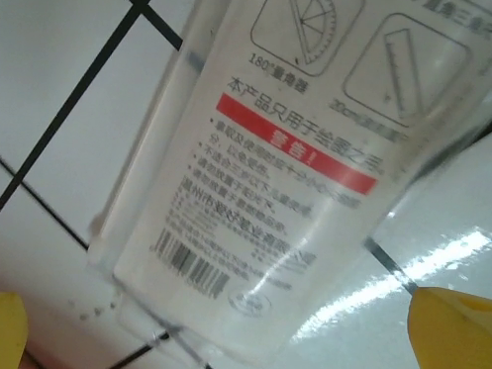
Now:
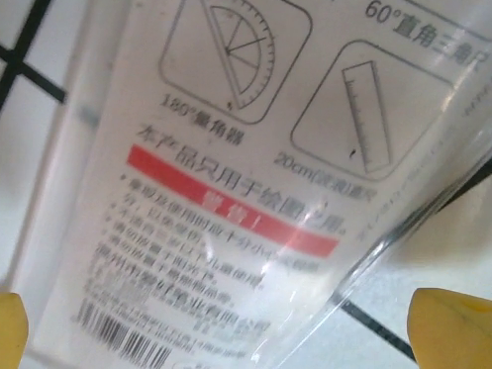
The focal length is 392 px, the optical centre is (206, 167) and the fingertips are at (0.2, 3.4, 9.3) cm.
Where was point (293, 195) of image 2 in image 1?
[342, 136]
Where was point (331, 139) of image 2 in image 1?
[374, 90]
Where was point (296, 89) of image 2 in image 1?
[350, 50]
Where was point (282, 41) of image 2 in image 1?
[341, 13]
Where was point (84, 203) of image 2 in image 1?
[177, 142]
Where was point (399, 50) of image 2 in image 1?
[427, 21]
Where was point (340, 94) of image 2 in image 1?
[382, 53]
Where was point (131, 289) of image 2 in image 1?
[204, 217]
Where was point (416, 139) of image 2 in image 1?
[440, 93]
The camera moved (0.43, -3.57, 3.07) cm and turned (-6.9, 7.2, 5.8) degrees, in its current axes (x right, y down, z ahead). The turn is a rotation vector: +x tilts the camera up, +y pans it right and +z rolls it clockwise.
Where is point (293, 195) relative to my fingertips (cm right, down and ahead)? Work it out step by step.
Same point in image 1: (342, 136)
Lens distortion: small
Corrected for the turn = (342, 136) rotated by (6.9, -7.2, -5.8) degrees = (285, 79)
Disparity in y = 79 - 195 = -116 px
Pixels from centre = 79 - 167 = -88 px
Depth = (focal length × move down - pixels from centre × move ahead) / disparity = (392 × (-3.57) - (-88) × 3.07) / (-116) = (-1399.44 - (-270.16)) / (-116) = -1129.28 / (-116) = 9.7 cm
Right of the camera = (x - centre x) × depth / focal length = (293 - 206) × 9.7 / 392 = 2.2 cm
Down from the camera = (y - centre y) × depth / focal length = (195 - 167) × 9.7 / 392 = 0.7 cm
Offset = (right, down, depth) - fingertips = (2.2, 0.7, 9.7) - (0.2, 3.4, 9.3) = (2.0, -2.7, 0.4) cm
Between the fingers? no
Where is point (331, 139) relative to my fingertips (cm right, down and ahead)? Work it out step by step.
Same point in image 1: (374, 90)
Lens distortion: small
Corrected for the turn = (374, 90) rotated by (6.9, -7.2, -5.8) degrees = (312, 30)
Disparity in y = 30 - 139 = -109 px
Pixels from centre = 30 - 167 = -137 px
Depth = (focal length × move down - pixels from centre × move ahead) / disparity = (392 × (-3.57) - (-137) × 3.07) / (-109) = (-1399.44 - (-420.59)) / (-109) = -978.85 / (-109) = 9.0 cm
Right of the camera = (x - centre x) × depth / focal length = (331 - 206) × 9.0 / 392 = 2.9 cm
Down from the camera = (y - centre y) × depth / focal length = (139 - 167) × 9.0 / 392 = -0.6 cm
Offset = (right, down, depth) - fingertips = (2.9, -0.6, 9.0) - (0.2, 3.4, 9.3) = (2.7, -4.0, -0.3) cm
Between the fingers? no
